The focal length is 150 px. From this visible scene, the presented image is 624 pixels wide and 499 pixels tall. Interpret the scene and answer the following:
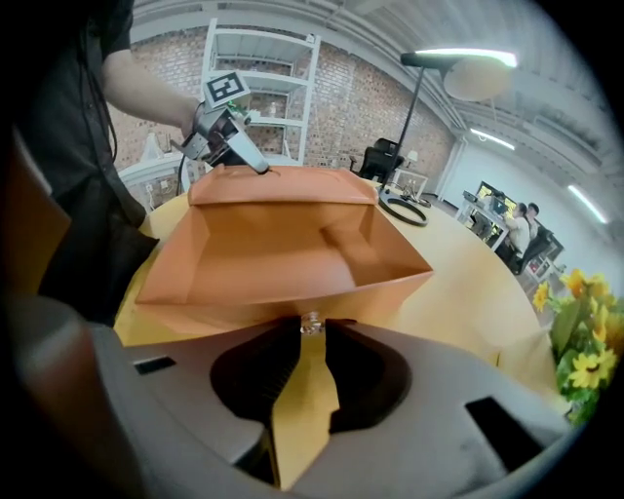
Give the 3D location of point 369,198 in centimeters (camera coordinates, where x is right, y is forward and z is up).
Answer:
(7.8, 19.3, 6.6)

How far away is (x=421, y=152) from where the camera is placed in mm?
2748

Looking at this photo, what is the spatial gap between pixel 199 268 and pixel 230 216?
2.82 inches

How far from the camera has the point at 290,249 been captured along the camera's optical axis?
7.06 inches

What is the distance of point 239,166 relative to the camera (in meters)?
0.239

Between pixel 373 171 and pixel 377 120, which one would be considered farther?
pixel 377 120

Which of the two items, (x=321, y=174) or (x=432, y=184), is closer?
(x=321, y=174)

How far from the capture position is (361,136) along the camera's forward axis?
2082 mm

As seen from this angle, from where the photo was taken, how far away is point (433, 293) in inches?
6.26

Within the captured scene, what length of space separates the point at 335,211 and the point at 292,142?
215.2cm

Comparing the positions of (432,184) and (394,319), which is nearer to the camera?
(394,319)

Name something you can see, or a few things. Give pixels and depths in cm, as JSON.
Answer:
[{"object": "small shiny stud", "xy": [311, 321], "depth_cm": 10.3}]

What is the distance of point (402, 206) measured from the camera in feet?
1.304

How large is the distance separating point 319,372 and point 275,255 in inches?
4.90

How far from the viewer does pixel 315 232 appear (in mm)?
210

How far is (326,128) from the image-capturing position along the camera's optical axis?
5.992 feet

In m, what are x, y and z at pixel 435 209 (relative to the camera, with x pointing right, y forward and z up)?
(0.481, 0.470, 0.144)

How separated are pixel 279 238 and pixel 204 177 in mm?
129
